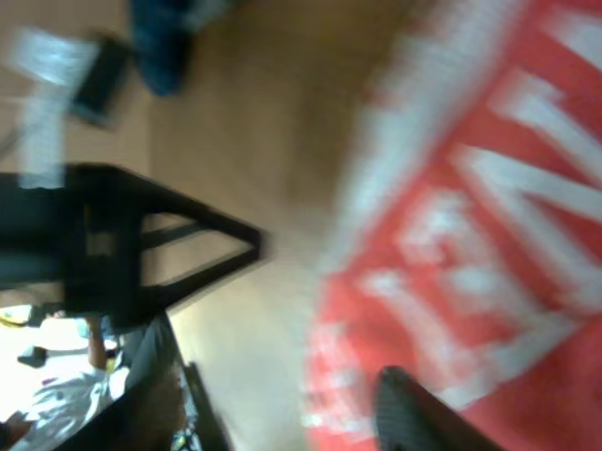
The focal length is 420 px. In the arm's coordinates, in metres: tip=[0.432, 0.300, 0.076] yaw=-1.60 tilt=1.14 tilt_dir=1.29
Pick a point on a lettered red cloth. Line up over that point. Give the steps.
Lettered red cloth: pixel (508, 288)
Where the gripper would land: (519, 321)
Gap right in the picture ≈ -0.005 m
Gap up in the picture ≈ 0.009 m
Picture right, in the arm's axes = (cos(yaw), sin(yaw)) = (cos(-1.60), sin(-1.60)) = (-0.029, -1.000)
Picture up, in the arm's axes = (-sin(yaw), cos(yaw)) = (1.000, -0.029)
Move = gap right × picture right + gap up × picture up = -0.005 × (-0.029, -1.000) + 0.009 × (1.000, -0.029) = (0.009, 0.005) m
Goal = tip + move = (0.432, 0.300) + (0.009, 0.005) = (0.441, 0.305) m
Distance to move = √(0.009² + 0.005²) = 0.010 m
Lined up already (within 0.02 m)? 0.010 < 0.02, so yes
